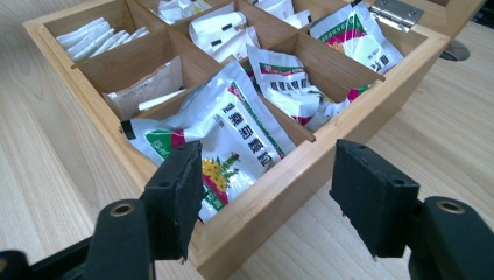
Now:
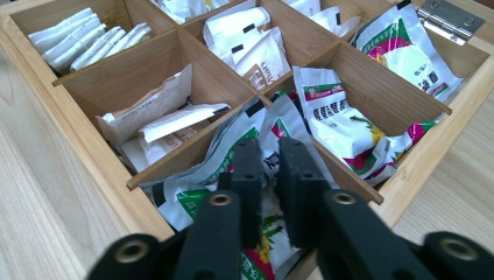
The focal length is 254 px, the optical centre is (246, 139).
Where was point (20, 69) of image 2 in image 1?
[49, 59]
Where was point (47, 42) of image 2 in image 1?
[69, 42]
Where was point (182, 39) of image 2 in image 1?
[171, 36]
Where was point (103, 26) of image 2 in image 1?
[111, 30]
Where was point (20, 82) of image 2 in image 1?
[49, 83]
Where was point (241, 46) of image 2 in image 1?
[220, 40]
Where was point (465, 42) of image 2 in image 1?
[409, 29]
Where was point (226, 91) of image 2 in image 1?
[204, 73]
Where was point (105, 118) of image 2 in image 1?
[110, 95]
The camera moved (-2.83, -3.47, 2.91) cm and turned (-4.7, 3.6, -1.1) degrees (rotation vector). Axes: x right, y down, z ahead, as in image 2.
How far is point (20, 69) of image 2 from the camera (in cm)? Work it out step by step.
In image 1: (49, 59)
Lens distortion: small
Without the rotation = (49, 59) rotated by (4.7, -3.6, 1.1) degrees = (17, 26)
Parallax in y = 26 - 69 = -43 px
Pixels from centre = 26 - 139 = -113 px
Depth = (focal length × move down - pixels from centre × move ahead) / parallax = (254 × (-3.47) - (-113) × 2.91) / (-43) = (-881.38 - (-328.83)) / (-43) = -552.55 / (-43) = 12.8 cm
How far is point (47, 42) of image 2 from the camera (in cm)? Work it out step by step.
In image 1: (69, 42)
Lens distortion: small
Without the rotation = (69, 42) rotated by (4.7, -3.6, 1.1) degrees = (39, 8)
Parallax in y = 8 - 42 = -34 px
Pixels from centre = 8 - 139 = -131 px
Depth = (focal length × move down - pixels from centre × move ahead) / parallax = (254 × (-3.47) - (-131) × 2.91) / (-34) = (-881.38 - (-381.21)) / (-34) = -500.17 / (-34) = 14.7 cm
